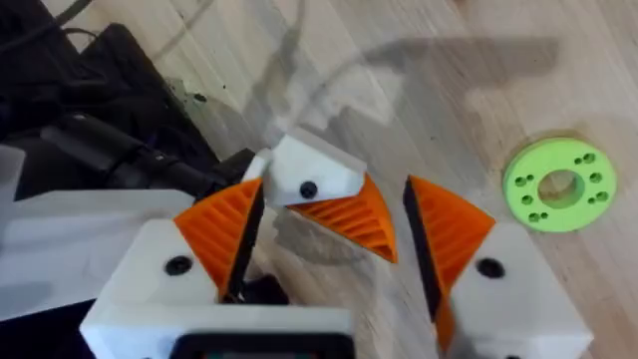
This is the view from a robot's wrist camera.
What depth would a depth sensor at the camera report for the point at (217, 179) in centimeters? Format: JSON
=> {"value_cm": 20.1}
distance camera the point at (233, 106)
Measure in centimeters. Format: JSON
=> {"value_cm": 39.4}
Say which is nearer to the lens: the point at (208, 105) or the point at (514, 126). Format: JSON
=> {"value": "point at (514, 126)"}
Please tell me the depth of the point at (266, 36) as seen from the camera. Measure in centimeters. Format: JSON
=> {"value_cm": 36.4}
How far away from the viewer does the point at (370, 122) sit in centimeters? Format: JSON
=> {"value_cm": 36.7}
